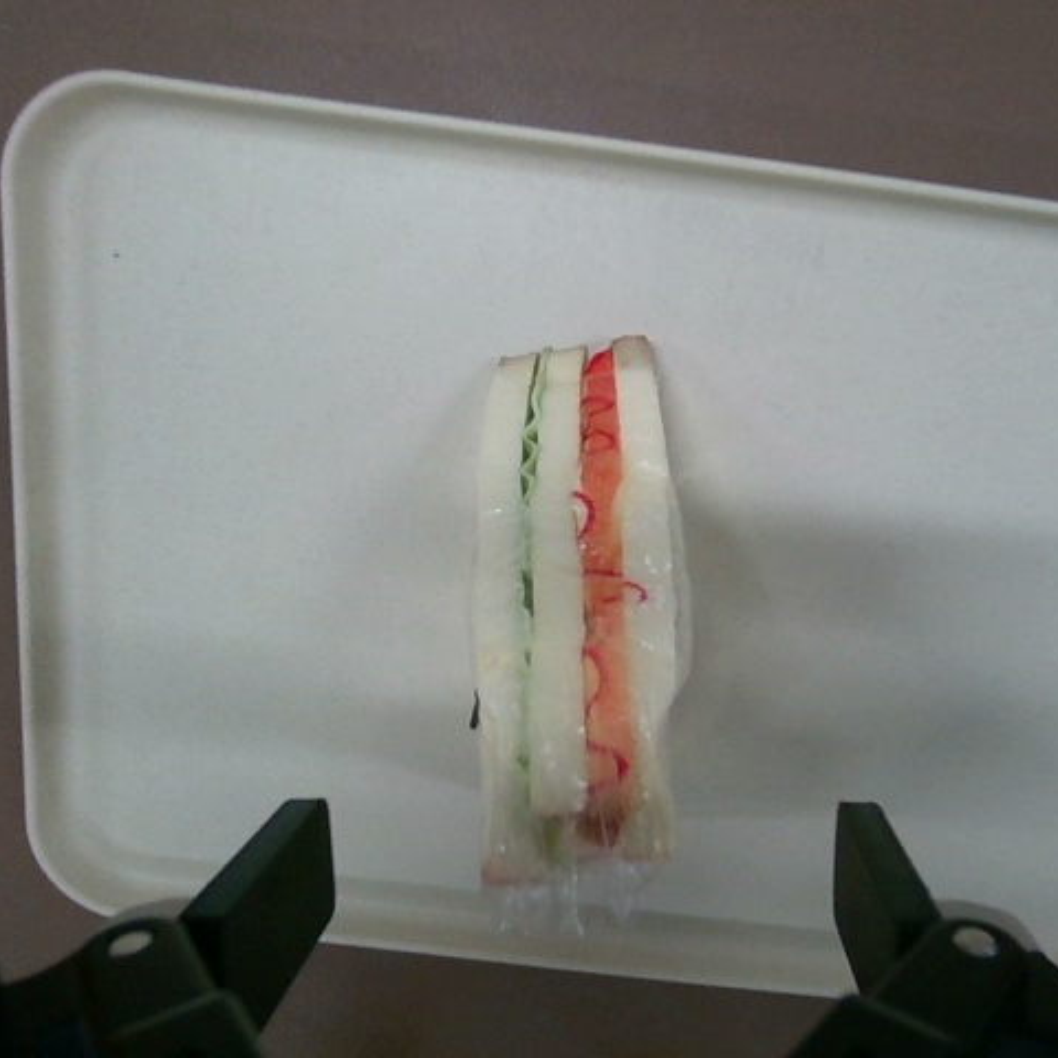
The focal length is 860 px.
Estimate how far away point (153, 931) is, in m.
0.108
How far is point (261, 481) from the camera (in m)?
0.266
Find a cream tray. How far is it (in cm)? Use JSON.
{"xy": [979, 486], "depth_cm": 26.6}
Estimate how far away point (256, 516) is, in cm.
26.9
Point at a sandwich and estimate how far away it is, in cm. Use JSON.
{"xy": [576, 618], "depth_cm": 19.8}
